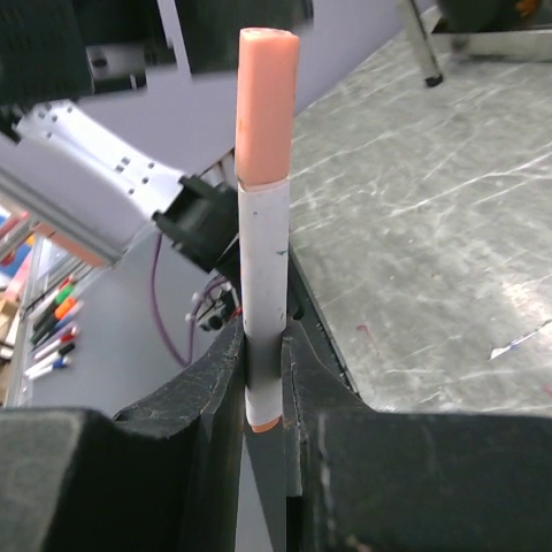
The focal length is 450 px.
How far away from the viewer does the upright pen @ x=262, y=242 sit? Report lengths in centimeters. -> 10.9cm
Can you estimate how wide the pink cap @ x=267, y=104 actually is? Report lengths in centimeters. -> 1.2cm
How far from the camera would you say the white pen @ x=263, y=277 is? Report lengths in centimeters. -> 11.5cm
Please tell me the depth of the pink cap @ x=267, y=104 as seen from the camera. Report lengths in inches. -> 3.6in
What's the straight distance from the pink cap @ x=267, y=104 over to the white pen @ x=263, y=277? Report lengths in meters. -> 0.043m
